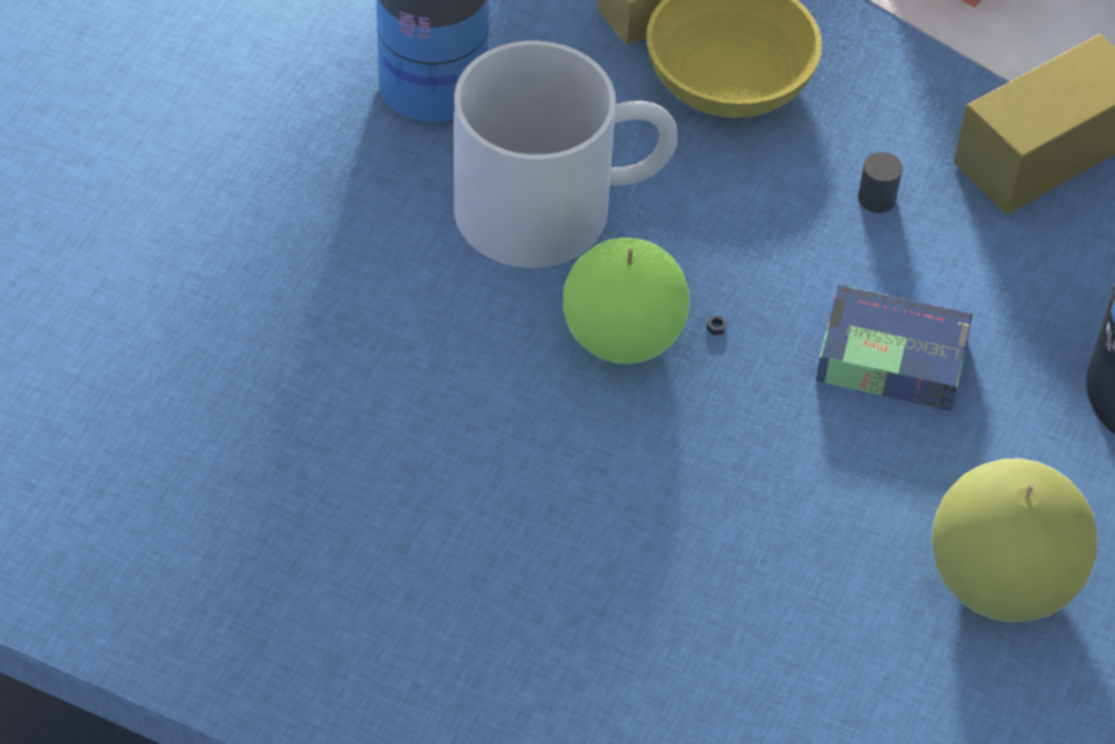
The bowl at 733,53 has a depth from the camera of one hundred fifty-six centimetres.
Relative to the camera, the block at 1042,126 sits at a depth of one hundred forty-seven centimetres.
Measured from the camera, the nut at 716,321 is one hundred forty-four centimetres away.
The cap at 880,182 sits one hundred forty-eight centimetres from the camera.
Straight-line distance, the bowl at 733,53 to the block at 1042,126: nineteen centimetres.
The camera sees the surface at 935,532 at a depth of one hundred thirty-two centimetres.
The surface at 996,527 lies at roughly one hundred twenty-nine centimetres from the camera.
